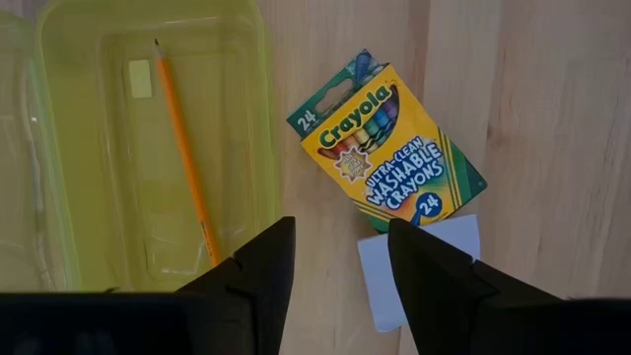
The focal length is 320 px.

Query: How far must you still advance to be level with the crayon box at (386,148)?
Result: approximately 9.6 cm
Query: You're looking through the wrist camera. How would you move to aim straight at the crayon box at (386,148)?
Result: right: 3.2 cm and up: 0.7 cm
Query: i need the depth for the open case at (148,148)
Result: approximately 22.5 cm
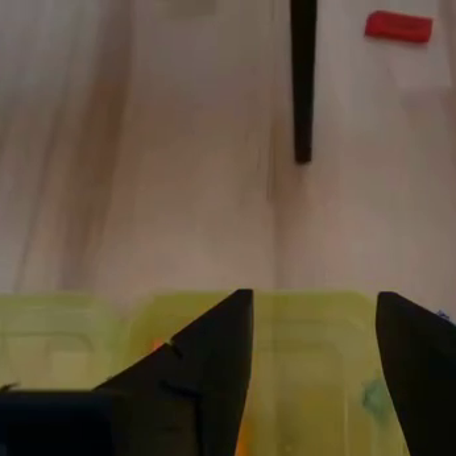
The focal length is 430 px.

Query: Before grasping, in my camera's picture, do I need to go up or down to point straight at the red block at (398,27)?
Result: up
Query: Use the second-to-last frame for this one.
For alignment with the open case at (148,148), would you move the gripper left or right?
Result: left
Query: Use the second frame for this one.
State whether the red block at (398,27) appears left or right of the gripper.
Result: right
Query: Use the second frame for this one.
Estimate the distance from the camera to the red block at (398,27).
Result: approximately 33.0 cm
